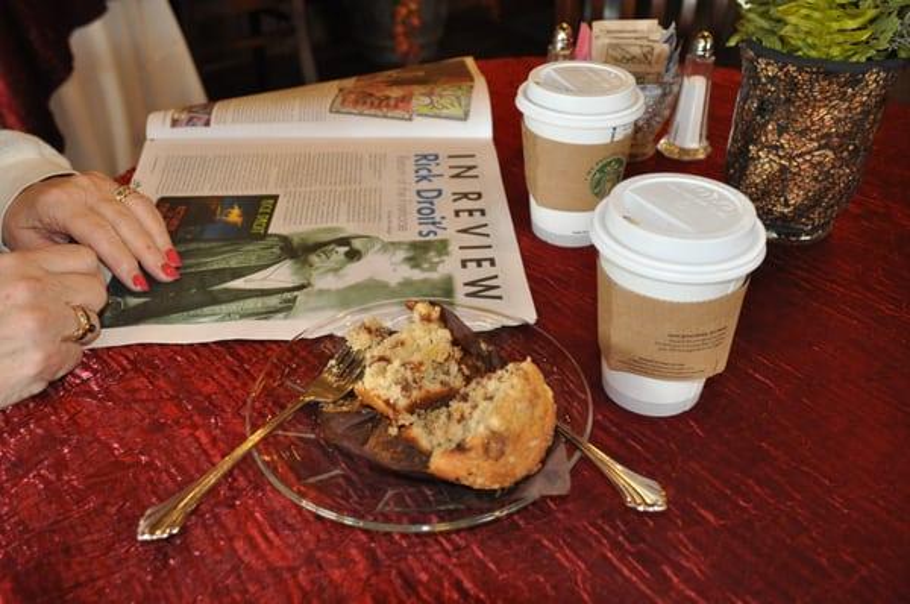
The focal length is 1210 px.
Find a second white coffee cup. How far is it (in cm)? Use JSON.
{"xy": [671, 286], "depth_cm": 61.5}
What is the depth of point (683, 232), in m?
0.607
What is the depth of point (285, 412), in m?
0.649
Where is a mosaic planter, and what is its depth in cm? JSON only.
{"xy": [803, 137], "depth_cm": 75.8}
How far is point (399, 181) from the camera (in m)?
0.914
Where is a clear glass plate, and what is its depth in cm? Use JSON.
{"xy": [376, 484], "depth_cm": 60.7}
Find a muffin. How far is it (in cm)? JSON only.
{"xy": [454, 401], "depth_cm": 63.6}
